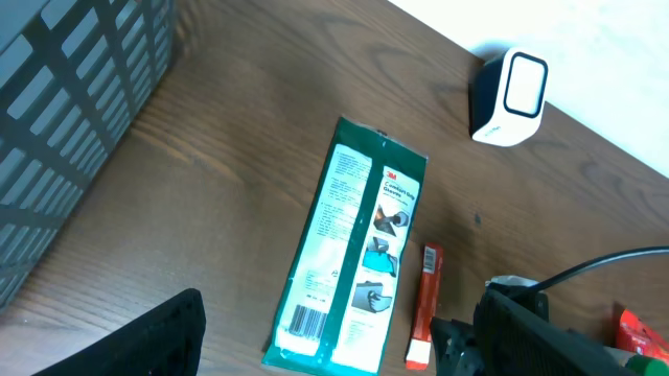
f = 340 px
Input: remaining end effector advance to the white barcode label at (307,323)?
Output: 19.4 cm.
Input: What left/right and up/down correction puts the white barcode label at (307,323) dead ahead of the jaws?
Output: Left: 3.2 cm / down: 22.0 cm.
